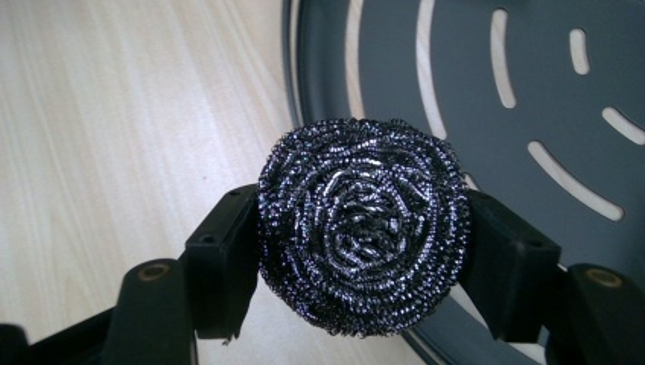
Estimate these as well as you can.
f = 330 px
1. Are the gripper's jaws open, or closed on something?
closed on something
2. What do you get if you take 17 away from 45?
28
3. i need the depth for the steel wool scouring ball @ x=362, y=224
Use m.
0.068 m
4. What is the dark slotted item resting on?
a light wood-grain surface
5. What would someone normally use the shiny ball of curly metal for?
It is used for scrubbing stuck-on food off pots and pans.
